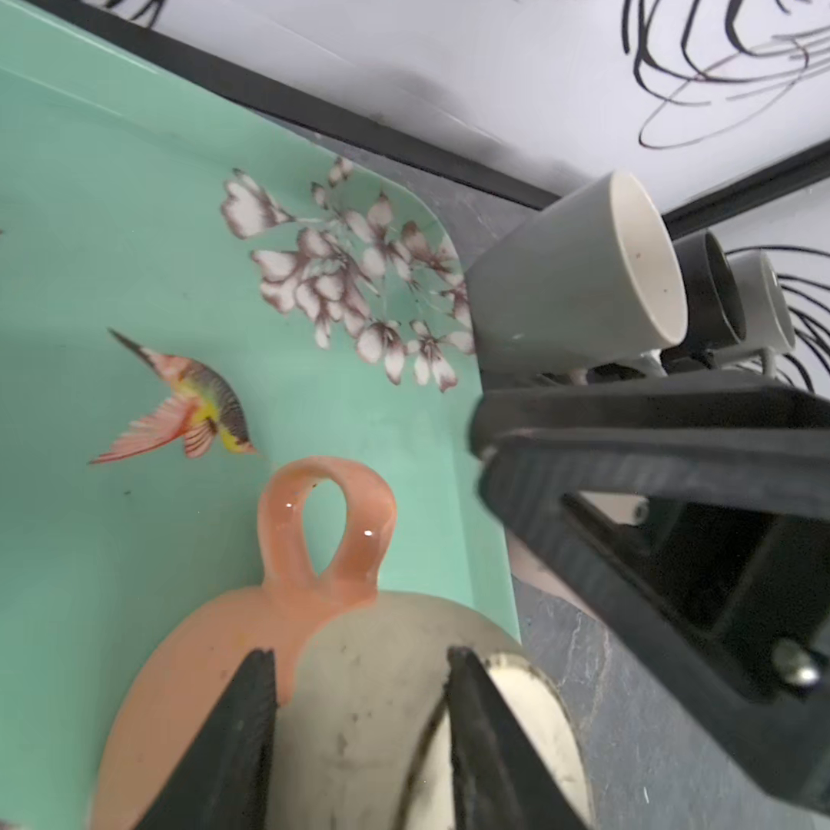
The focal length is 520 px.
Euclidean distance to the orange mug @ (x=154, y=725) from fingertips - 2.7 inches
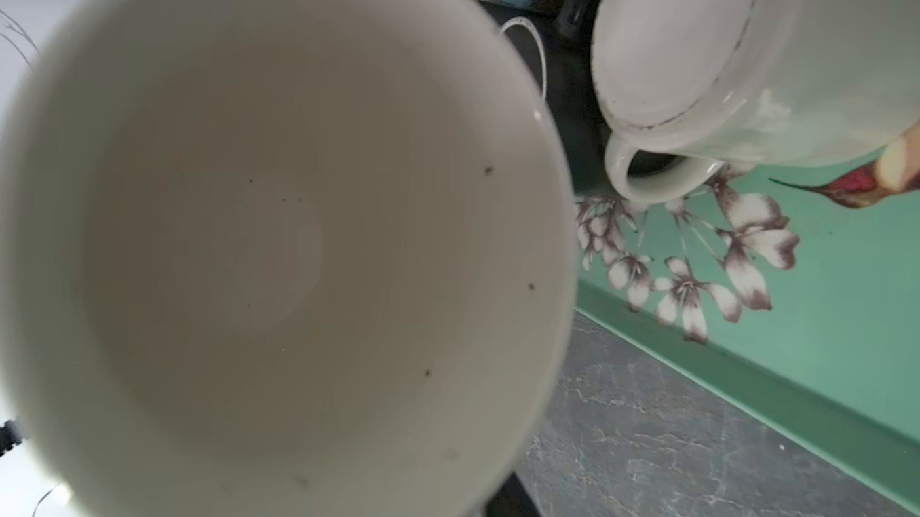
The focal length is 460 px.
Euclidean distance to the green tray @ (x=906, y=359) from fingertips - 6.9 inches
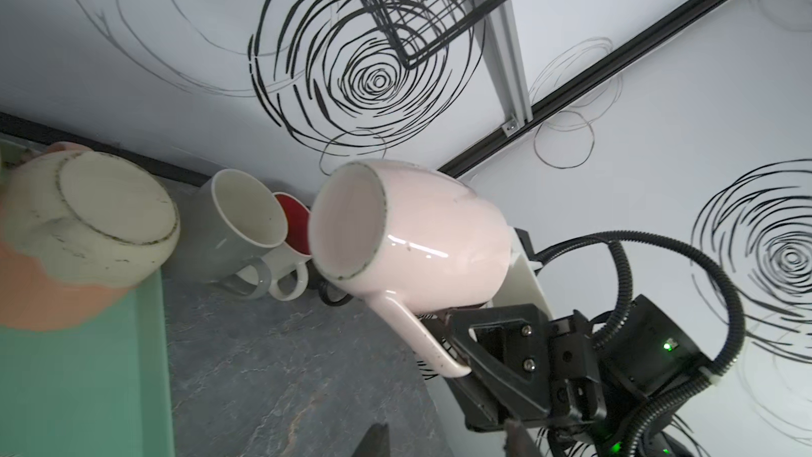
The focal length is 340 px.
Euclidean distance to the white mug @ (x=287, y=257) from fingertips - 13.8 inches
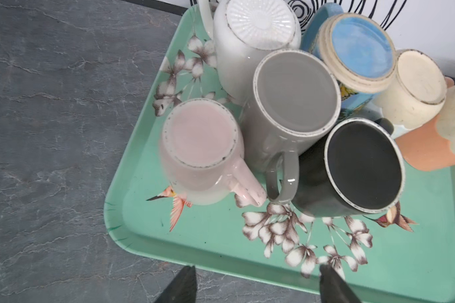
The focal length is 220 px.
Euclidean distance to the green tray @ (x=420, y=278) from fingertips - 11.5 inches
